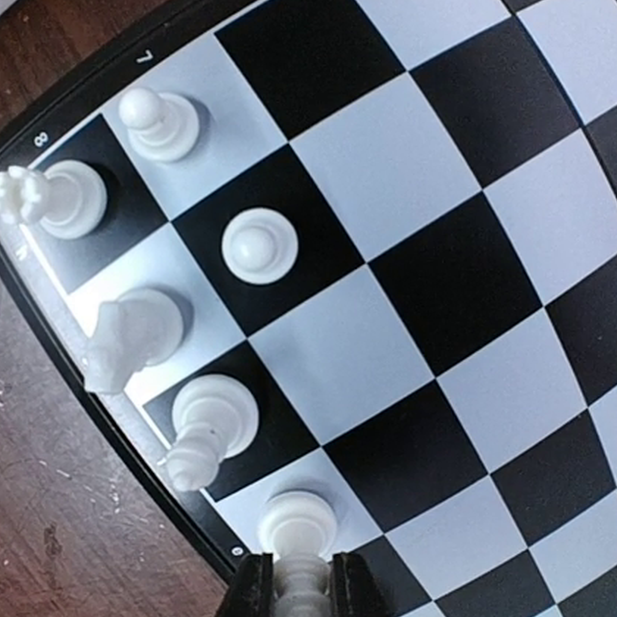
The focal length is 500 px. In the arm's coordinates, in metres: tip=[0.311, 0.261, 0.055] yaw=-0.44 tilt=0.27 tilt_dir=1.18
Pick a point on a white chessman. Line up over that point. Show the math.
White chessman: at (297, 529)
Spot straight below the gripper: (302, 578)
Offset right in the image ≈ -0.001 m
Offset up in the image ≈ 0.003 m
Image right, in the arm's axes = (cos(yaw), sin(yaw)) = (cos(-0.44), sin(-0.44)) = (0.905, -0.426)
Image up, in the arm's axes = (-sin(yaw), cos(yaw)) = (0.426, 0.905)
Move = offset right · image right + offset up · image up = -0.001 · (0.905, -0.426) + 0.003 · (0.426, 0.905) = (0.000, 0.003) m
Goal = tip + move = (0.311, 0.261) + (0.000, 0.003) = (0.311, 0.264) m
Distance to move = √(0.000² + 0.003²) = 0.003 m
Lined up before moving (within 0.02 m)? 0.003 < 0.02, so yes
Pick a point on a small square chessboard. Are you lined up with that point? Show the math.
Small square chessboard: at (462, 257)
Spot straight below the gripper: (302, 578)
Offset right in the image ≈ 0.037 m
Offset up in the image ≈ 0.063 m
Image right, in the arm's axes = (cos(yaw), sin(yaw)) = (cos(-0.44), sin(-0.44)) = (0.905, -0.426)
Image up, in the arm's axes = (-sin(yaw), cos(yaw)) = (0.426, 0.905)
Move = offset right · image right + offset up · image up = 0.037 · (0.905, -0.426) + 0.063 · (0.426, 0.905) = (0.060, 0.041) m
Goal = tip + move = (0.311, 0.261) + (0.060, 0.041) = (0.371, 0.302) m
Distance to move = √(0.060² + 0.041²) = 0.073 m
Lined up (within 0.02 m)? 0.073 ≥ 0.02, so no
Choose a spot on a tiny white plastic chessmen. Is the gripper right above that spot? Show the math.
Tiny white plastic chessmen: at (260, 243)
Spot straight below the gripper: (302, 578)
Offset right in the image ≈ -0.008 m
Offset up in the image ≈ 0.066 m
Image right, in the arm's axes = (cos(yaw), sin(yaw)) = (cos(-0.44), sin(-0.44)) = (0.905, -0.426)
Image up, in the arm's axes = (-sin(yaw), cos(yaw)) = (0.426, 0.905)
Move = offset right · image right + offset up · image up = -0.008 · (0.905, -0.426) + 0.066 · (0.426, 0.905) = (0.021, 0.063) m
Goal = tip + move = (0.311, 0.261) + (0.021, 0.063) = (0.332, 0.324) m
Distance to move = √(0.021² + 0.063²) = 0.066 m
Lined up (within 0.02 m)? 0.066 ≥ 0.02, so no
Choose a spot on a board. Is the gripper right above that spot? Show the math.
Board: at (506, 257)
Spot straight below the gripper: (302, 578)
Offset right in the image ≈ 0.048 m
Offset up in the image ≈ 0.063 m
Image right, in the arm's axes = (cos(yaw), sin(yaw)) = (cos(-0.44), sin(-0.44)) = (0.905, -0.426)
Image up, in the arm's axes = (-sin(yaw), cos(yaw)) = (0.426, 0.905)
Move = offset right · image right + offset up · image up = 0.048 · (0.905, -0.426) + 0.063 · (0.426, 0.905) = (0.070, 0.037) m
Goal = tip + move = (0.311, 0.261) + (0.070, 0.037) = (0.381, 0.298) m
Distance to move = √(0.070² + 0.037²) = 0.079 m
Lined up (within 0.02 m)? 0.079 ≥ 0.02, so no
